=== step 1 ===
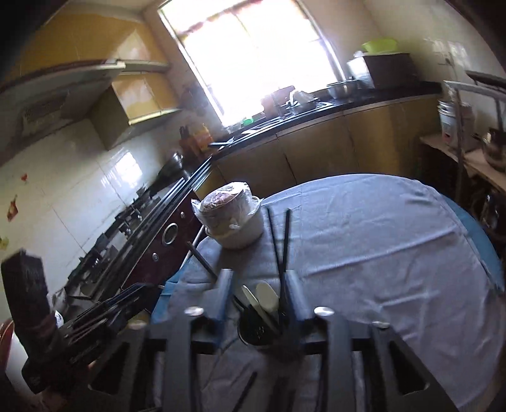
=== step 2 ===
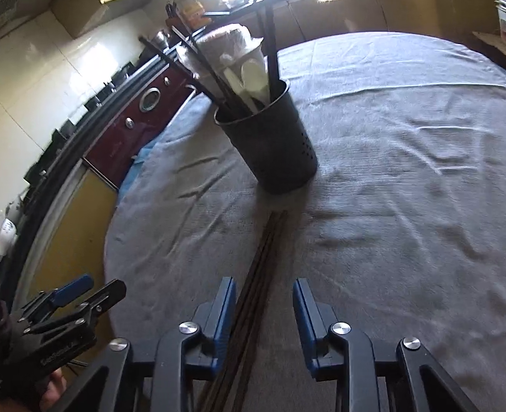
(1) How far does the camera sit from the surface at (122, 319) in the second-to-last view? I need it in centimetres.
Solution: 11.9
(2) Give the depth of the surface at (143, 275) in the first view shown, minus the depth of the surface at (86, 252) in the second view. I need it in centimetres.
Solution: 10.4
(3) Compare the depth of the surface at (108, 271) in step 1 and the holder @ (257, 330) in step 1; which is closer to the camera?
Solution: holder @ (257, 330) in step 1
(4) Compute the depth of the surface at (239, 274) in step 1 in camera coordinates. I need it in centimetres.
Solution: 48.3
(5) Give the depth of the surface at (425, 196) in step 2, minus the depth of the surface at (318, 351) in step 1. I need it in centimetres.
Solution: 11.3
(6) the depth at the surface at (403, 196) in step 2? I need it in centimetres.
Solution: 19.0
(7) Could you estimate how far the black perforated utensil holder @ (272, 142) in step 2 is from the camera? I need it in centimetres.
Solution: 21.0
